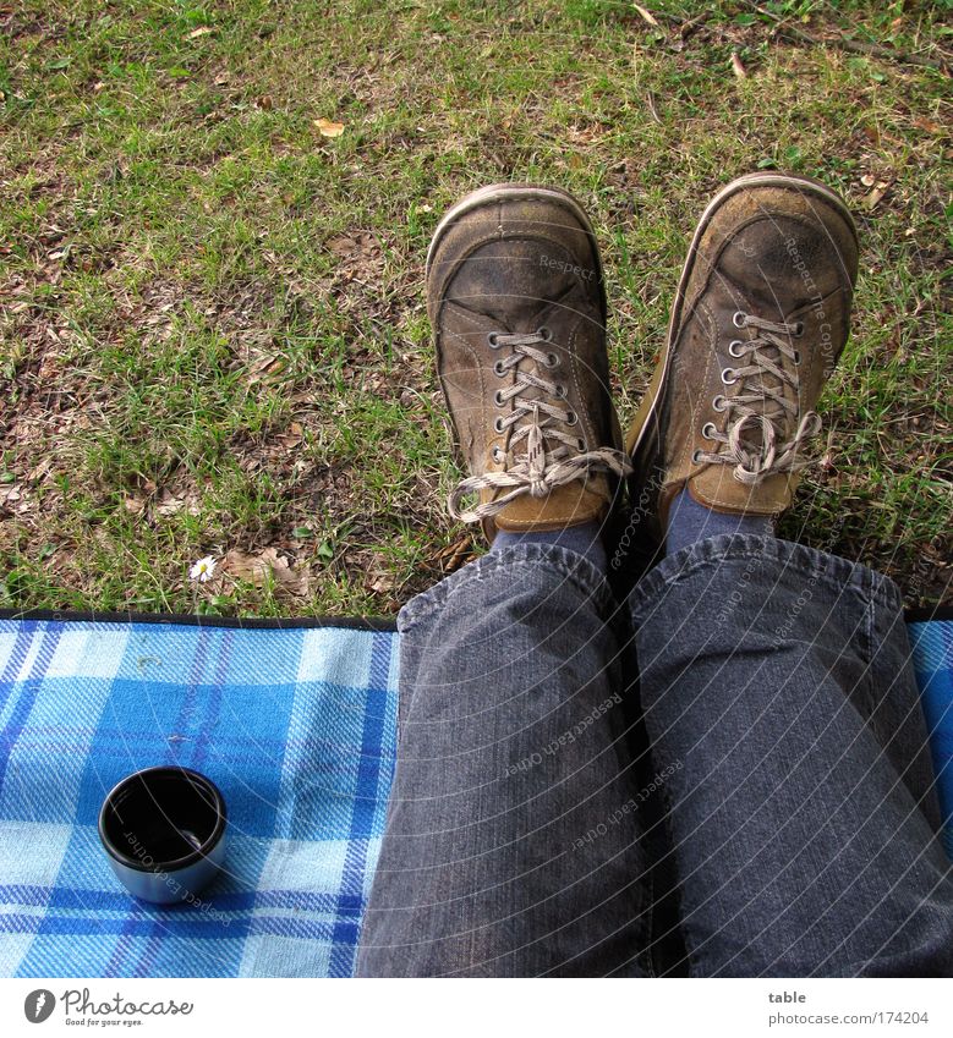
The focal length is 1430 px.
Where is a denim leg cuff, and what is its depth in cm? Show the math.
Location: (770, 555)
Endpoints: (642, 577), (897, 587)
Span in the image = √((897 − 642)² + (587 − 577)²) = 255 px
Actual span ≈ 15.9 cm
Distance from the camera = focal length × actual span / span in the image = 1430 × 15.9 / 255 = 89.2 cm
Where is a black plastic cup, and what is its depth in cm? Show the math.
Location: (164, 833)
Endpoints: (162, 767), (166, 904)
Span in the image = √((166 − 162)² + (904 − 767)²) = 137 px
Actual span ≈ 8.2 cm
Distance from the camera = focal length × actual span / span in the image = 1430 × 8.2 / 137 = 85.6 cm
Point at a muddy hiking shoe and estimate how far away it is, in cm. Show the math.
Location: (748, 349)
Endpoints: (660, 539), (803, 180)
Span in the image = √((803 − 660)² + (539 − 180)²) = 386 px
Actual span ≈ 26.3 cm
Distance from the camera = focal length × actual span / span in the image = 1430 × 26.3 / 386 = 97.4 cm
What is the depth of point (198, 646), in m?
0.965
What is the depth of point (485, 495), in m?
0.971
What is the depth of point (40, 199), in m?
1.198
